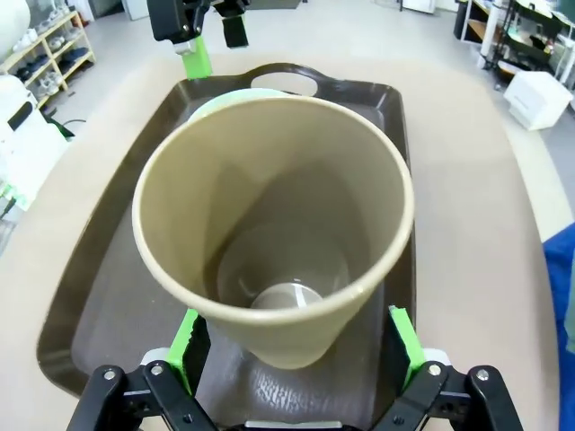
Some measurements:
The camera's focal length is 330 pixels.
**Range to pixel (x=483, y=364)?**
20.3cm

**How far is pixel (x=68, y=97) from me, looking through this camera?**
213.1cm

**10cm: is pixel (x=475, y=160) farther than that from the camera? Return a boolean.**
True

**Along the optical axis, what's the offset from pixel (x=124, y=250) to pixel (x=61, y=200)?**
5.0cm

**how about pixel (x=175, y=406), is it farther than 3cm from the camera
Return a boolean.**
True

